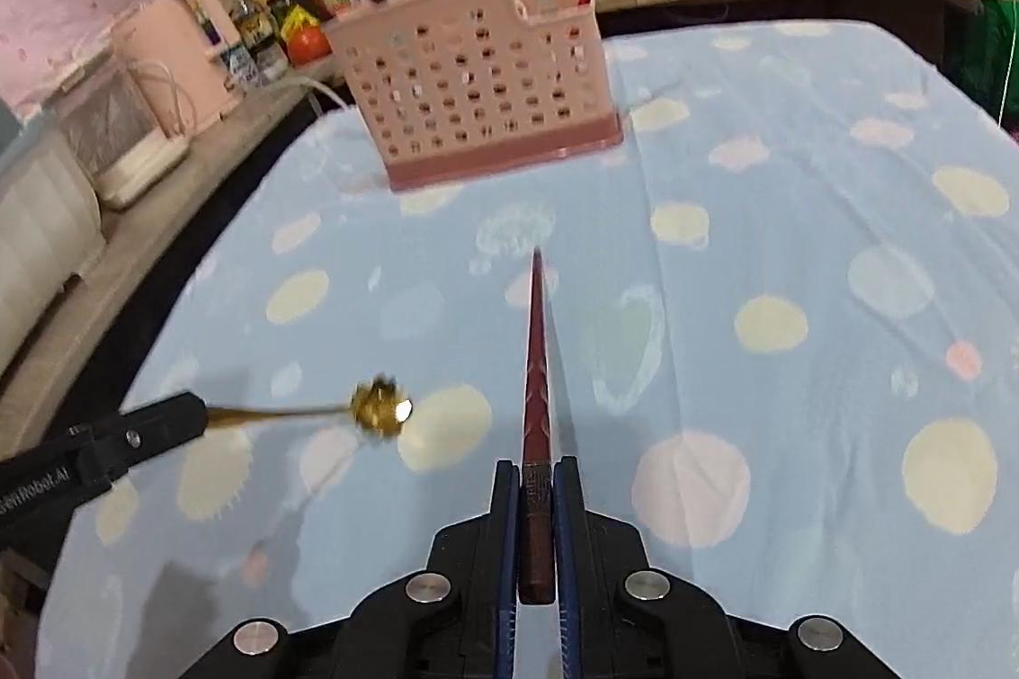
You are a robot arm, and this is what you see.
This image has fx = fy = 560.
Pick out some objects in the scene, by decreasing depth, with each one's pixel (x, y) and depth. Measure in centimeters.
- red tomato: [307, 45]; 81.8 cm
- clear plastic container: [102, 112]; 63.4 cm

